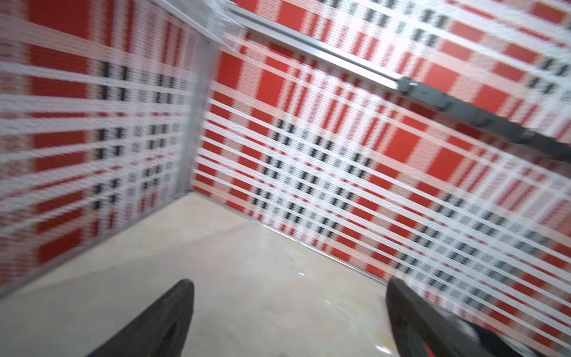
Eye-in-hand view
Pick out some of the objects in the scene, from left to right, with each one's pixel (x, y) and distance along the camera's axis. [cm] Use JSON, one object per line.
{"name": "metal frame", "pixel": [207, 61], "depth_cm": 50.6}
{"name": "metal frame", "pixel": [466, 113], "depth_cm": 43.1}

